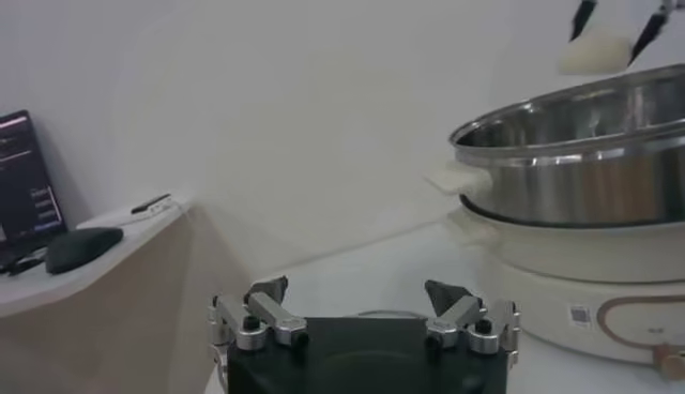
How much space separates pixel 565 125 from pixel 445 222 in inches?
8.62

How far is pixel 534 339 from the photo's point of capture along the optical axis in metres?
0.38

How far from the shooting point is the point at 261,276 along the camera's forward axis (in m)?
0.76

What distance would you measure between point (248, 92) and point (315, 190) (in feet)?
0.73

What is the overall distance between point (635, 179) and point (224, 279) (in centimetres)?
72.0

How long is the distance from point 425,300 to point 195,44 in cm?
59.3

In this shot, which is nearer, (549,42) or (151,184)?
(549,42)

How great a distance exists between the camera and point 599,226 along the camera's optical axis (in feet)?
0.92

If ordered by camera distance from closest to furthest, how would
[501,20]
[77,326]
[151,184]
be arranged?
[501,20]
[151,184]
[77,326]

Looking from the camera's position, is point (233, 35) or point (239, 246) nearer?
point (233, 35)

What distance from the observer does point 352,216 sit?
0.73 meters

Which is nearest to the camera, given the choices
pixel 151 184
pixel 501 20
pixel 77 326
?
pixel 501 20

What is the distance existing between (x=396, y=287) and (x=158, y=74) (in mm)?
574

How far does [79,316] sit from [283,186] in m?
0.57

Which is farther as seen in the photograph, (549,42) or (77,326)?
(77,326)

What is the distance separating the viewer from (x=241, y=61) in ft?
2.12

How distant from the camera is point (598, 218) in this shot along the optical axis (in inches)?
11.06

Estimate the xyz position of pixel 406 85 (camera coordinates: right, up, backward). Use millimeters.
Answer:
(116, 212, -660)

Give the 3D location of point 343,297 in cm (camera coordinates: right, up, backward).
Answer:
(-0.2, -16.3, -58.3)

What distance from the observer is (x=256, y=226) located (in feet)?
2.40

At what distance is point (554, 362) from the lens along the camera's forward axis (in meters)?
0.35

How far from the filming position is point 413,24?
2.075ft

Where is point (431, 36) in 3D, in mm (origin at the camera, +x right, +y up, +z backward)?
(160, 293, -638)
